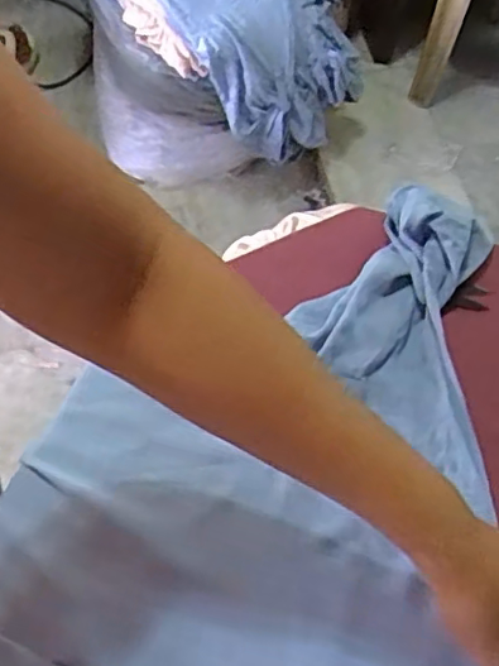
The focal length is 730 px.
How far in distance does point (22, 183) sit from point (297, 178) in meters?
1.503

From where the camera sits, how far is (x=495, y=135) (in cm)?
173.1

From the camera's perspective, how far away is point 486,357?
1.862ft

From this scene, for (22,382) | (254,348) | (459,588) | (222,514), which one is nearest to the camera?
(254,348)

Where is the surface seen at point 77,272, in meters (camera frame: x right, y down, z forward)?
(-0.075, -0.027, 0.319)

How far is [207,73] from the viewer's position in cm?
137.1

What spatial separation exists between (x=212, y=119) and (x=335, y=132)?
389 millimetres

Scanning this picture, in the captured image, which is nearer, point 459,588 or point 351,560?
point 459,588

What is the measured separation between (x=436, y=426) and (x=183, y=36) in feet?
3.443

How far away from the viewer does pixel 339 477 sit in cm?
37.4

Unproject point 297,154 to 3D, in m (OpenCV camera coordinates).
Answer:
(0.110, -0.409, 1.665)

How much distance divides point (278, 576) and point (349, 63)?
1239 mm

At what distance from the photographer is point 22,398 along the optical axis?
1478mm

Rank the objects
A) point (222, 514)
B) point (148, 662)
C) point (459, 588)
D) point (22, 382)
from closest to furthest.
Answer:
point (459, 588)
point (148, 662)
point (222, 514)
point (22, 382)

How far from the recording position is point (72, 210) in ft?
0.946

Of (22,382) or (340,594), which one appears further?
(22,382)

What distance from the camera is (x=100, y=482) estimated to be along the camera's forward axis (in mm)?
526

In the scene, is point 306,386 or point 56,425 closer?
point 306,386

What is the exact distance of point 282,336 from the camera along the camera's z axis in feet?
1.182

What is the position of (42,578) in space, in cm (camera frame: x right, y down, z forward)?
(-13.8, 16.2, 49.0)

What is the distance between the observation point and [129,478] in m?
0.527

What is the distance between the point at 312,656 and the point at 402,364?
0.701 ft

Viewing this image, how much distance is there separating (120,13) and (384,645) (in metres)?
1.321
